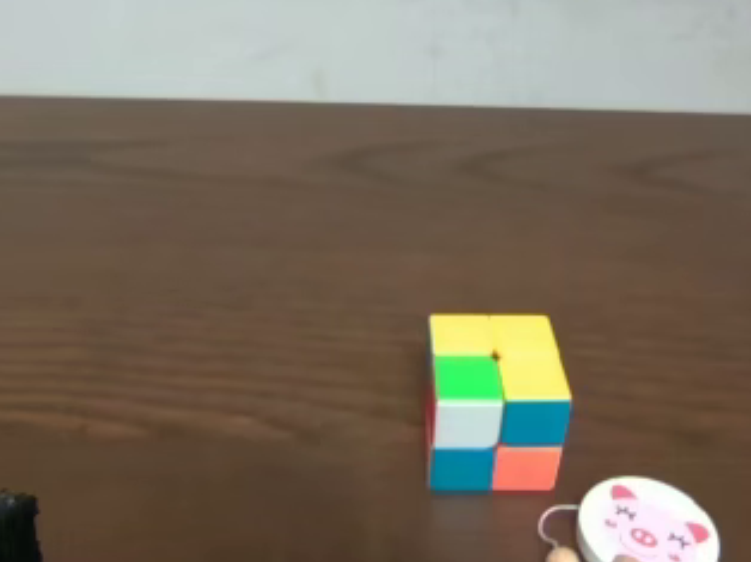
Which side of the multicoloured cube @ [501, 402] would you tap to send it toward the middle of the picture, right or left?
Answer:
right
In OpenGL-style texture coordinates with v = 0 at the bottom of the image, which has the greater v, the multicoloured cube @ [501, 402] or the pig-face rattle drum?
Answer:
the multicoloured cube
To decrease the gap between the pig-face rattle drum and the multicoloured cube @ [501, 402] by moving only the pig-face rattle drum, do I sweep it right or left in the image?
Answer:
left
If the photo were read like a map with north at the top, which of the pig-face rattle drum or the multicoloured cube @ [501, 402] would be further south?
Answer:
the pig-face rattle drum
Suppose the image were accidentally flipped top-to-bottom. On which side of centre would the pig-face rattle drum then be, right or left?
Answer:
right
